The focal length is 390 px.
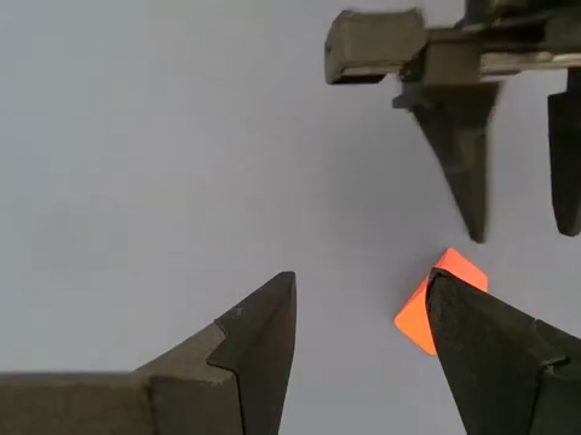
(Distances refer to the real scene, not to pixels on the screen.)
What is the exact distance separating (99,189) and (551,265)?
27.3cm

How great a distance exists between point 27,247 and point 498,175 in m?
0.28

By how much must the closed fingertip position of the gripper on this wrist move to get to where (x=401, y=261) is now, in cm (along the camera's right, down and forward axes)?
(4.5, 0.6, 11.7)

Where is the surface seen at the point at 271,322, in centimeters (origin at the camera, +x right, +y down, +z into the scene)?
(-0.3, 2.0, 7.6)

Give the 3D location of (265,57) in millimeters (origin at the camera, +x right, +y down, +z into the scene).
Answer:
(-16, -108, 266)

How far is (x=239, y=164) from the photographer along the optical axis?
242 millimetres

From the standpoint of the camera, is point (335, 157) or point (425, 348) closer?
point (425, 348)

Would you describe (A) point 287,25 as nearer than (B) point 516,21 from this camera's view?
No

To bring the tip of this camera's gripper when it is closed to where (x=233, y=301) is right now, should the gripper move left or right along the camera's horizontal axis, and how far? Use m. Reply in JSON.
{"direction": "left", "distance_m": 0.050}

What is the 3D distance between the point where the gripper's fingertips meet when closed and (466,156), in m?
0.09

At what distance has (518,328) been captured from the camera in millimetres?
65

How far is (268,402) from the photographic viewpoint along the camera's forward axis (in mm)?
76

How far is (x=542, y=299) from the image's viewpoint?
8.61 inches

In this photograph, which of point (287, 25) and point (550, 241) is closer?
point (550, 241)

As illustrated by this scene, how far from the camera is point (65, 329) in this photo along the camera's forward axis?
0.687ft

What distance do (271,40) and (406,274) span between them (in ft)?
0.59

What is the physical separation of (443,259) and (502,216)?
5.1cm

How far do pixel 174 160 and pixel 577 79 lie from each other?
0.708 ft

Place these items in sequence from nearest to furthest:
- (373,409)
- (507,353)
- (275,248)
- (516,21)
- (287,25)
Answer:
(507,353) → (516,21) → (373,409) → (275,248) → (287,25)

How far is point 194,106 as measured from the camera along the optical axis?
253 millimetres

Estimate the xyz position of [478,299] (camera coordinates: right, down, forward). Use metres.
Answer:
(0.039, 0.017, 0.079)

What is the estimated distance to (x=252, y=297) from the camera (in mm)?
85

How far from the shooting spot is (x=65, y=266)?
22.0 cm

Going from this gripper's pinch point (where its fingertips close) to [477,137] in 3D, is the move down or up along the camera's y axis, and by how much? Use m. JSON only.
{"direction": "up", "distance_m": 0.054}

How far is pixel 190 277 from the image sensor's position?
0.720 ft

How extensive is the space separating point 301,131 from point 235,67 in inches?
2.50

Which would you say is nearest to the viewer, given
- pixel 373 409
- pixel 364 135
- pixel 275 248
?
pixel 373 409
